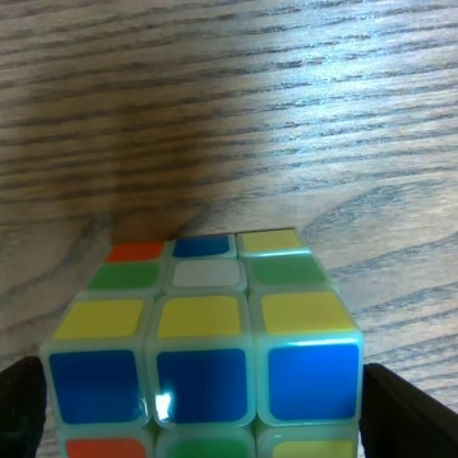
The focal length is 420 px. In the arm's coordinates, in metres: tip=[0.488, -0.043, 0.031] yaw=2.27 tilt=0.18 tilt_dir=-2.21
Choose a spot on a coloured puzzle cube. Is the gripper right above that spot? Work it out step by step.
Coloured puzzle cube: pixel (203, 338)
Going straight down, the gripper lands at: (200, 377)
Error right in the picture ≈ 0.002 m
Error up in the picture ≈ 0.022 m
Picture right, in the arm's axes = (cos(yaw), sin(yaw)) = (cos(2.27), sin(2.27)) = (-0.644, 0.765)
Picture up, in the arm's axes = (-sin(yaw), cos(yaw)) = (-0.765, -0.644)
Move = error right × picture right + error up × picture up = 0.002 × (-0.644, 0.765) + 0.022 × (-0.765, -0.644) = (-0.018, -0.013) m
New position = tip + move = (0.488, -0.043) + (-0.018, -0.013) = (0.470, -0.056) m
Distance to move = √((-0.018)² + (-0.013)²) = 0.022 m
Lined up (within 0.02 m)? 0.022 ≥ 0.02, so no
